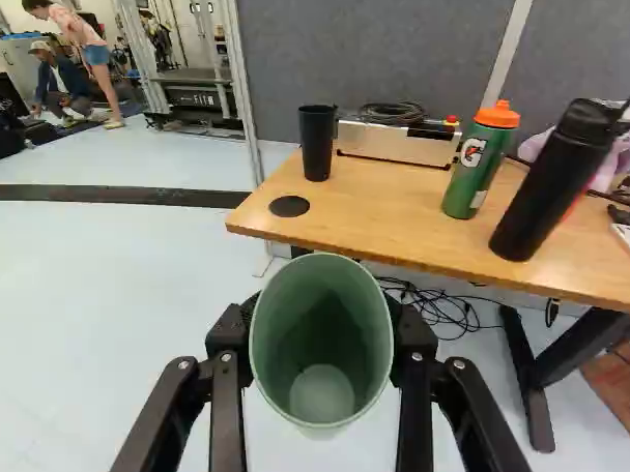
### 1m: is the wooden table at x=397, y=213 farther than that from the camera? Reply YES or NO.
NO

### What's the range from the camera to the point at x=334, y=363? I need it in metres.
Approx. 0.211m

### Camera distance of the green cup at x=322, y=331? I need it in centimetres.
Approx. 19.9cm

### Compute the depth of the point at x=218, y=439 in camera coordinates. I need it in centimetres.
Approx. 8.4cm

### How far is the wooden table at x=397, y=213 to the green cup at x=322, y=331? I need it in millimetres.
Approx. 407mm

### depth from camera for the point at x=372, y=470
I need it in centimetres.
Approx. 68.2cm

